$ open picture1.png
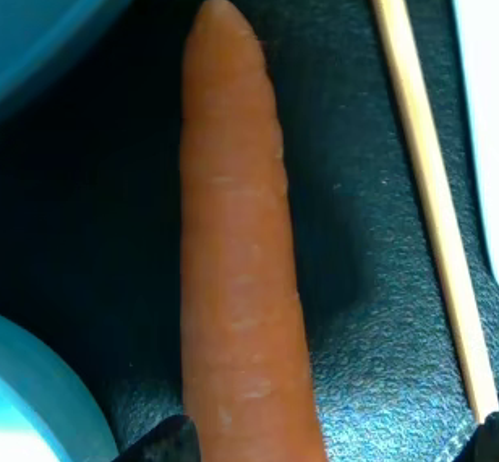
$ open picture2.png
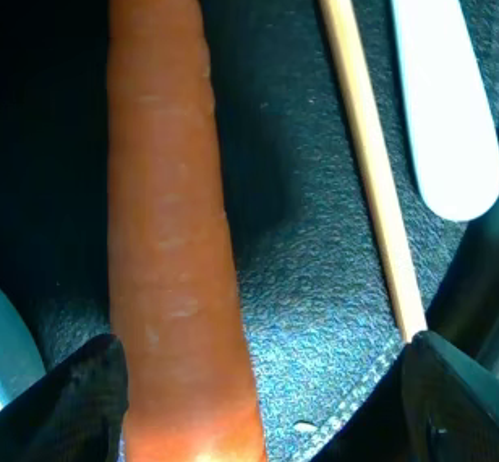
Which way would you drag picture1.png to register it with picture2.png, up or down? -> up
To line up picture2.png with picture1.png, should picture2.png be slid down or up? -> down
